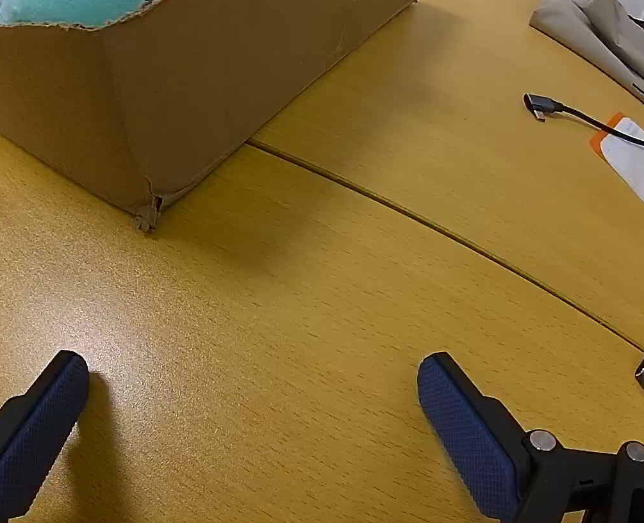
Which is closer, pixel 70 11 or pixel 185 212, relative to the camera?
pixel 70 11

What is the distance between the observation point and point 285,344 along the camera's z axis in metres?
0.118

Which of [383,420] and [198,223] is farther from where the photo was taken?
[198,223]

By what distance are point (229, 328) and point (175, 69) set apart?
0.260 feet

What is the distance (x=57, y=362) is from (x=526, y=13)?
0.582m

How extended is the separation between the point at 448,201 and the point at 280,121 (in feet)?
0.278

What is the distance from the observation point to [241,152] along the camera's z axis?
162mm

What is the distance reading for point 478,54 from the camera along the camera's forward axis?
0.860ft

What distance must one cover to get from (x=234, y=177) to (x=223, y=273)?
0.046 m

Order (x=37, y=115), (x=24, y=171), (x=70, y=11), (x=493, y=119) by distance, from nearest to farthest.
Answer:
1. (x=70, y=11)
2. (x=37, y=115)
3. (x=24, y=171)
4. (x=493, y=119)

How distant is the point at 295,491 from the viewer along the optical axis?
0.095m

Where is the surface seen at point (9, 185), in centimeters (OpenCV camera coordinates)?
(-14.1, -3.4, 13.6)

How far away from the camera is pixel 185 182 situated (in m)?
0.133

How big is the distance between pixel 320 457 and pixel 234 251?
0.242ft

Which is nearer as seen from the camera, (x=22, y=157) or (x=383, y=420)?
(x=383, y=420)

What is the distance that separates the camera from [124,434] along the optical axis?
3.72 inches

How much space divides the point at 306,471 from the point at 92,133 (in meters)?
0.118

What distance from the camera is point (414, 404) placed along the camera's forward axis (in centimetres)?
11.3

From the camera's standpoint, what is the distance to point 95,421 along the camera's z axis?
9.4cm

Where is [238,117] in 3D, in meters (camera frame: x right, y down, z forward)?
(-0.031, -0.056, 0.142)

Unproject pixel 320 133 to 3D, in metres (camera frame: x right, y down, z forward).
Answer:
(0.000, -0.059, 0.175)

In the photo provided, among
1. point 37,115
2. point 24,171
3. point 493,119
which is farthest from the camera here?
point 493,119

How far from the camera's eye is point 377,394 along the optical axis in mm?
114
